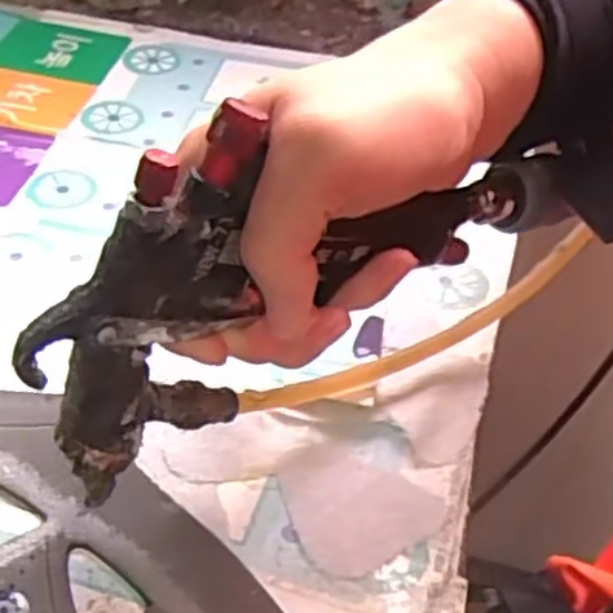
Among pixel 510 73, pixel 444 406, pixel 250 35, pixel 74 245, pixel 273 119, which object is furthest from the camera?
pixel 250 35

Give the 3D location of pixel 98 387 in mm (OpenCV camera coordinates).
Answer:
(-68, 27, 281)

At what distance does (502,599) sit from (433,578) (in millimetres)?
212

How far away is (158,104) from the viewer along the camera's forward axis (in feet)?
1.892

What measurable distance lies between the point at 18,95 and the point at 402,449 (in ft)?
1.171

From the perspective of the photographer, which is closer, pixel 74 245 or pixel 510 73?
pixel 510 73

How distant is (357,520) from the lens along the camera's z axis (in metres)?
0.346

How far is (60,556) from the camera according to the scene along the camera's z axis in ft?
1.028

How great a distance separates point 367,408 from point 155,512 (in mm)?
104

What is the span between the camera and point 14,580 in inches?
11.80

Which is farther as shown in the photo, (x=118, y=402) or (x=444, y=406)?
(x=444, y=406)

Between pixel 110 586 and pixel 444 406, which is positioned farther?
pixel 444 406

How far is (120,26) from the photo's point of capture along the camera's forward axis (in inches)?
25.36

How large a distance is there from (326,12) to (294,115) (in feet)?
1.499

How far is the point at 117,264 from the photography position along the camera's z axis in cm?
26.0

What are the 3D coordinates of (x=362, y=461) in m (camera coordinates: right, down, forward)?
(0.023, 0.065, 0.369)

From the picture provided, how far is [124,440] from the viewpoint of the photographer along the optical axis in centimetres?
29.5

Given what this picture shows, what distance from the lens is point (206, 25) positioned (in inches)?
25.67

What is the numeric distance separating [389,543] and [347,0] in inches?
19.66

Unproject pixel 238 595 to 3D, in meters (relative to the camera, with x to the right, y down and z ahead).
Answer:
(-0.025, 0.104, 0.309)

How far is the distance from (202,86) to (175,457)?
321 millimetres

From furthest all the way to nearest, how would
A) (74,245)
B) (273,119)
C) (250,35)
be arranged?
(250,35) → (74,245) → (273,119)

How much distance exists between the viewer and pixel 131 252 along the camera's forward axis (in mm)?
261
